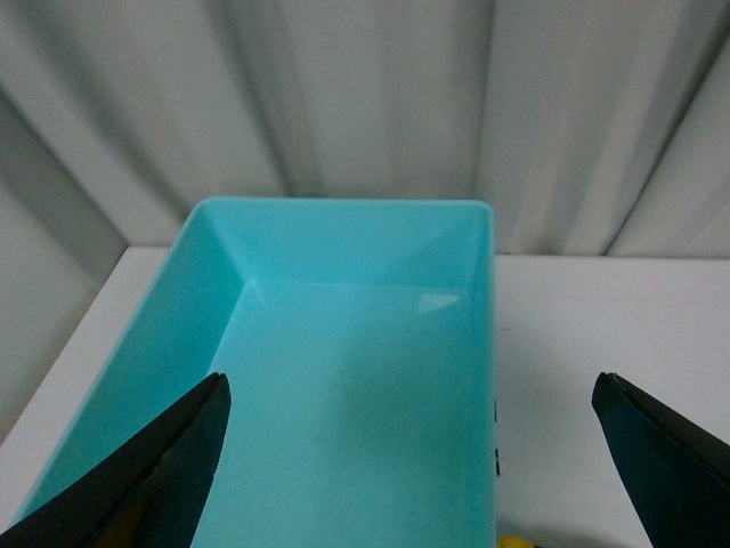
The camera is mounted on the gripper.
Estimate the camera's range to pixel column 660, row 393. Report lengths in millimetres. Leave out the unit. 345
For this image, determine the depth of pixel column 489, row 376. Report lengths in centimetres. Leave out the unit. 24.4
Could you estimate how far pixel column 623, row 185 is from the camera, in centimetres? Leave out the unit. 35.4
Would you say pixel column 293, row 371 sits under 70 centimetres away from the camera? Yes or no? yes
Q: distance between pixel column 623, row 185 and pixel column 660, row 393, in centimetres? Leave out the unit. 16.3
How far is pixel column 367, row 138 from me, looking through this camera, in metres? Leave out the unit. 0.342
